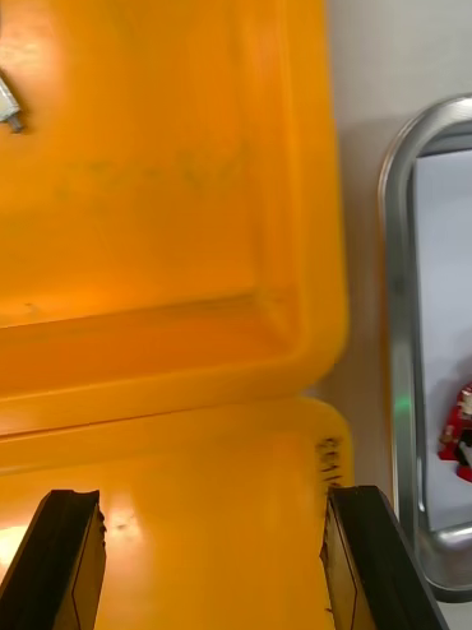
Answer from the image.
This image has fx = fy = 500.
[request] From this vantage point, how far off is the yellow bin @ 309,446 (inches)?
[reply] 7.7
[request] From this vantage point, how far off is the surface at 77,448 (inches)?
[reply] 7.3
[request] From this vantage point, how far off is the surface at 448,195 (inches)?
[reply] 9.4
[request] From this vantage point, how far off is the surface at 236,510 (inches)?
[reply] 11.0
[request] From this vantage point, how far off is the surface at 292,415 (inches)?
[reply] 7.5
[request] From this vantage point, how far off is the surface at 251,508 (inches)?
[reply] 11.1
